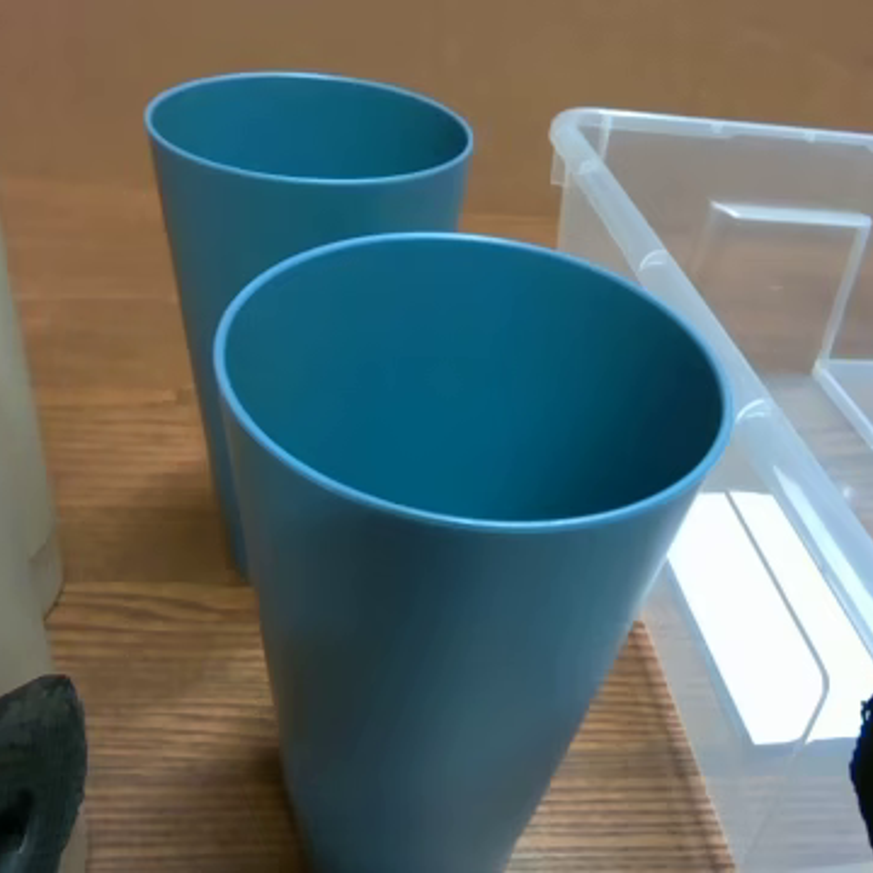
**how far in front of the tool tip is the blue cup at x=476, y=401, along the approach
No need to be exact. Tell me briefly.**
Around 0.11 m to go.

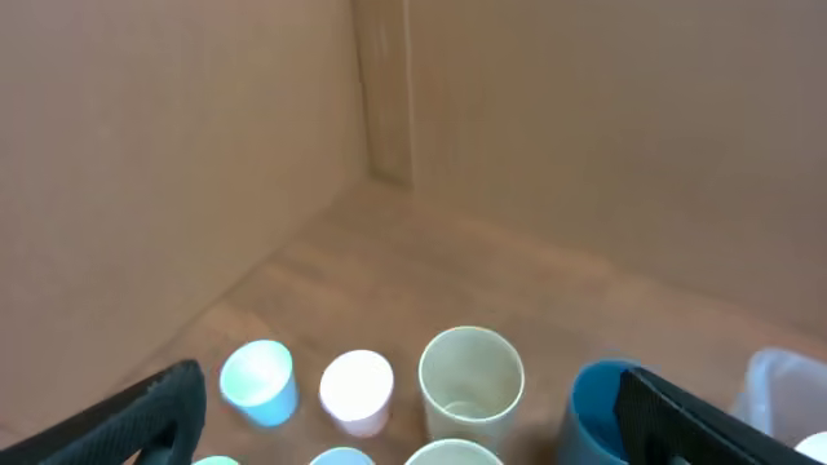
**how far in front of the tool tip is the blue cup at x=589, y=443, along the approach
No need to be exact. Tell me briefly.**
Around 0.15 m to go.

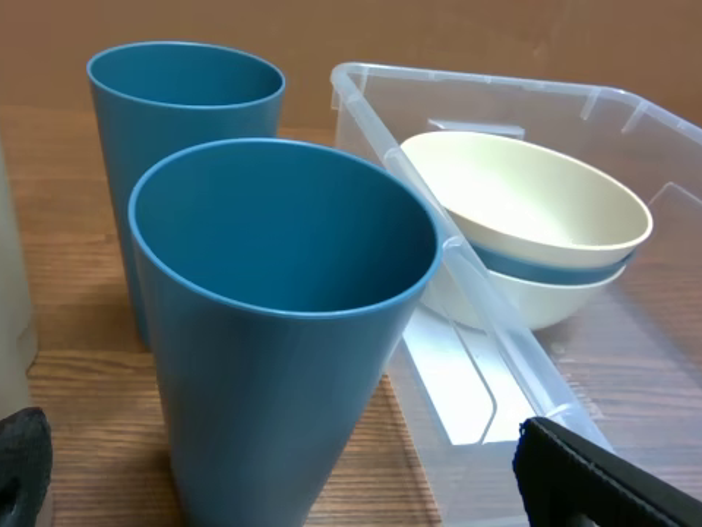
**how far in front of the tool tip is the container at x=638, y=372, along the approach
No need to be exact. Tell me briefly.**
Around 0.20 m to go.

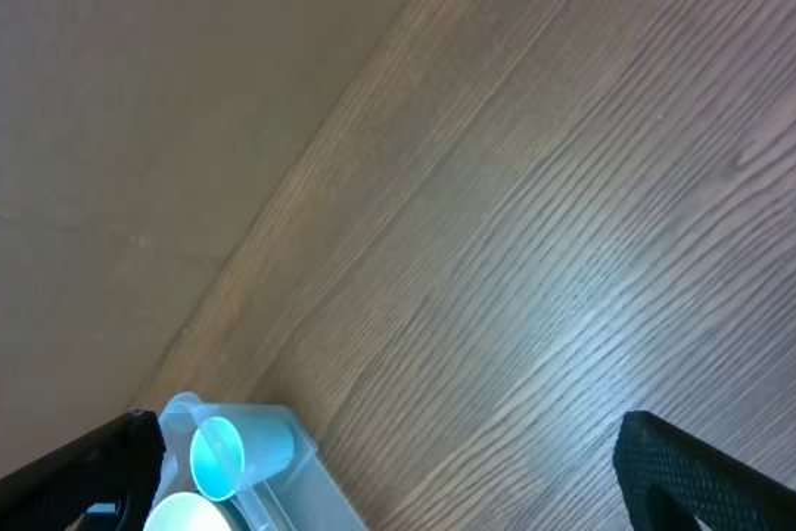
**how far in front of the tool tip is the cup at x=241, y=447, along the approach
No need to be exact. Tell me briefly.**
Around 0.26 m to go.

